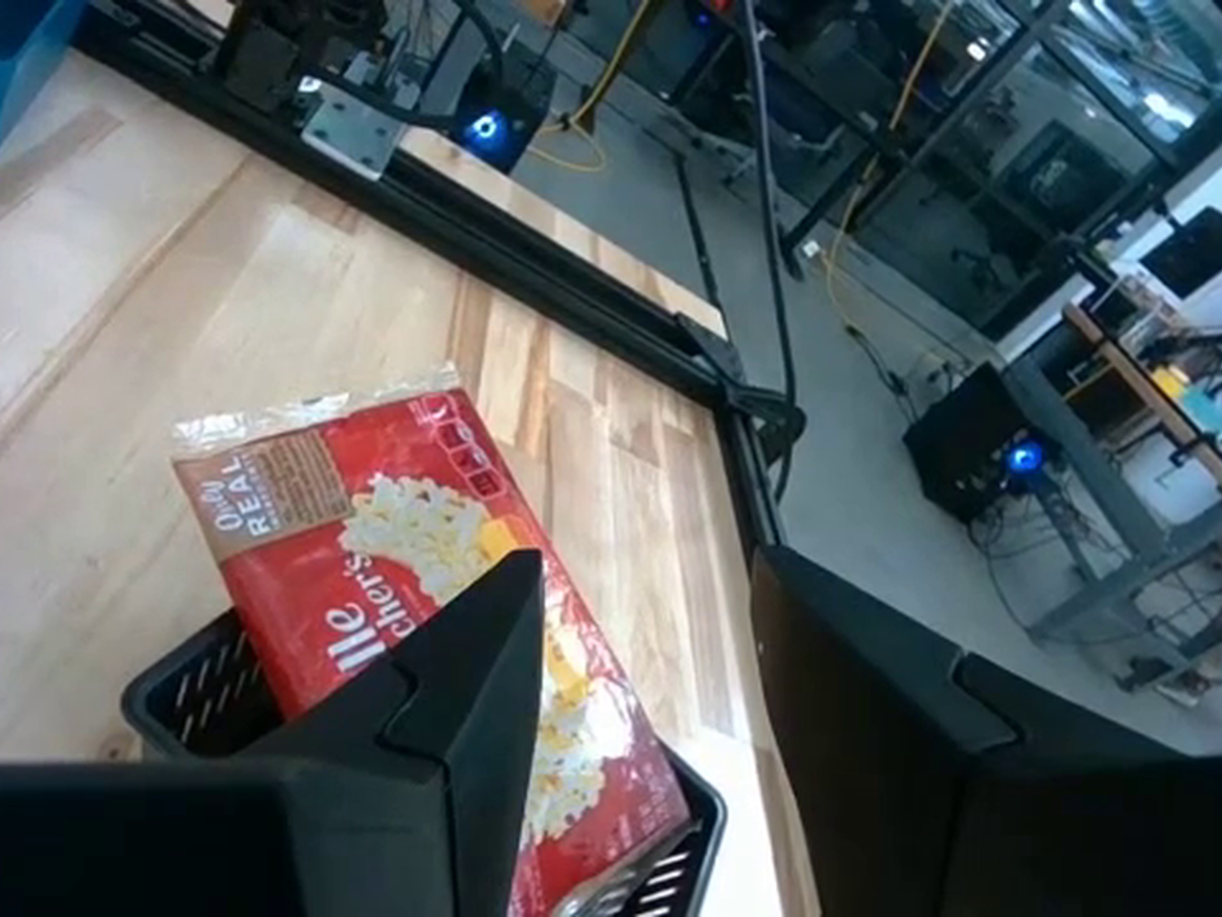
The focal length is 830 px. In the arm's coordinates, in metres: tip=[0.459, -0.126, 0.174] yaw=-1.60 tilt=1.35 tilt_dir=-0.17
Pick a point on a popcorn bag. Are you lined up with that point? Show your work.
Popcorn bag: at (357, 505)
Where the gripper would land if lowered vertically: below the image
Gap right in the image ≈ -0.027 m
Gap up in the image ≈ 0.106 m
Image right, in the arm's axes = (cos(yaw), sin(yaw)) = (cos(-1.60), sin(-1.60)) = (-0.029, -1.000)
Image up, in the arm's axes = (-sin(yaw), cos(yaw)) = (1.000, -0.029)
Move = gap right × image right + gap up × image up = -0.027 × (-0.029, -1.000) + 0.106 × (1.000, -0.029) = (0.107, 0.024) m
New position = tip + move = (0.459, -0.126) + (0.107, 0.024) = (0.566, -0.102) m
Length of the move = √(0.107² + 0.024²) = 0.110 m
Lined up (within 0.02 m)? 0.110 ≥ 0.02, so no
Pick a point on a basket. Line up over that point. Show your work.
Basket: at (199, 704)
Where the gripper would land if lowered vertically: below the image
Gap right in the image ≈ -0.042 m
Gap up in the image ≈ 0.058 m
Image right, in the arm's axes = (cos(yaw), sin(yaw)) = (cos(-1.60), sin(-1.60)) = (-0.029, -1.000)
Image up, in the arm's axes = (-sin(yaw), cos(yaw)) = (1.000, -0.029)
Move = gap right × image right + gap up × image up = -0.042 × (-0.029, -1.000) + 0.058 × (1.000, -0.029) = (0.059, 0.040) m
New position = tip + move = (0.459, -0.126) + (0.059, 0.040) = (0.518, -0.086) m
Length of the move = √(0.059² + 0.040²) = 0.071 m
Already lined up (within 0.02 m)? 0.071 ≥ 0.02, so no
